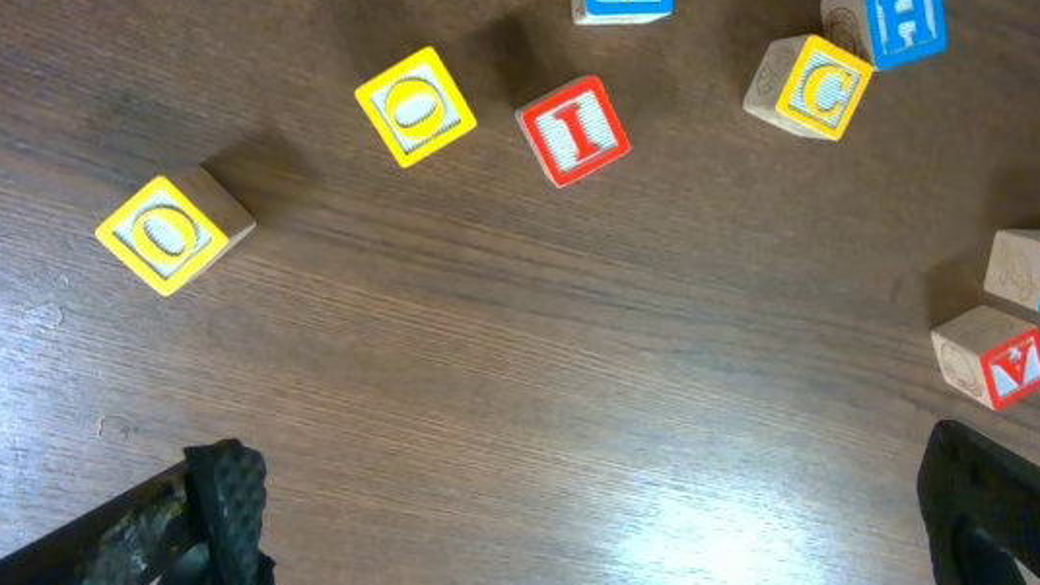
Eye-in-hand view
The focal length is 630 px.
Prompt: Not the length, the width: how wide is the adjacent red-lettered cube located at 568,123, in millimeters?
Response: 31

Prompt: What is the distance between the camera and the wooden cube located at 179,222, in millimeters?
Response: 207

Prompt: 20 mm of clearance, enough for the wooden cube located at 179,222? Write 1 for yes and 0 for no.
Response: 0

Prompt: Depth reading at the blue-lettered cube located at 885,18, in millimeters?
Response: 229

